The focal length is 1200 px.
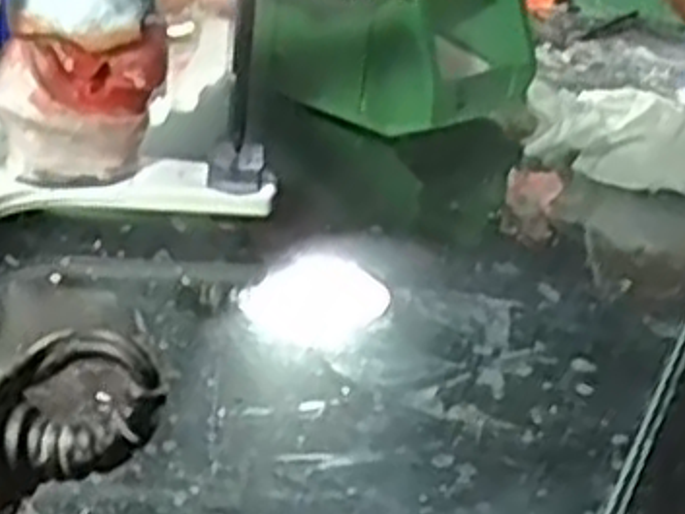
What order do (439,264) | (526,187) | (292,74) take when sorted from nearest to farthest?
(439,264) < (526,187) < (292,74)

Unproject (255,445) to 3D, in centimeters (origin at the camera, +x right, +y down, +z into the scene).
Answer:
(-3.0, 6.4, 41.0)

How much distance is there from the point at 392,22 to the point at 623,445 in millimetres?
343

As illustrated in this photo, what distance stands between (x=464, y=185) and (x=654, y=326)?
219 millimetres

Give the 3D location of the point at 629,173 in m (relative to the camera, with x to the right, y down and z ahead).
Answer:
(0.160, -0.047, 0.700)

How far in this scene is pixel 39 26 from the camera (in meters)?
0.500

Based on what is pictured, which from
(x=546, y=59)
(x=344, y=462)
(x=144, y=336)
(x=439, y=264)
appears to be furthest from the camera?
(x=546, y=59)

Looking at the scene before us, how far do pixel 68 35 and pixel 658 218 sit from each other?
35.4cm

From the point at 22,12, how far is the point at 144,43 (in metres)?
0.055

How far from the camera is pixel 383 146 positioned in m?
0.733

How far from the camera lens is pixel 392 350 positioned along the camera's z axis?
0.479 meters

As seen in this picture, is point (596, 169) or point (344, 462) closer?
point (344, 462)

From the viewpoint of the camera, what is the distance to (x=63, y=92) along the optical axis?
0.519 metres

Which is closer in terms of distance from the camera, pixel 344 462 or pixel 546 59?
pixel 344 462

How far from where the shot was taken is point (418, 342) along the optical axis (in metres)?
0.489

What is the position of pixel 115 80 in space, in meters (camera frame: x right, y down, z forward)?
(-0.101, -0.079, 0.530)

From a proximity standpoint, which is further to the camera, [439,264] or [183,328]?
[439,264]

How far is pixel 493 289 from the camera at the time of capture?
54.3 centimetres

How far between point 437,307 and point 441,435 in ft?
0.315

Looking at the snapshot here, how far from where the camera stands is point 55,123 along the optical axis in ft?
1.704

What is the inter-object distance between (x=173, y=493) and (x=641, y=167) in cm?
40.3

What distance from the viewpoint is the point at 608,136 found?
27.35 inches

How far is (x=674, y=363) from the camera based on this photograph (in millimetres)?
506
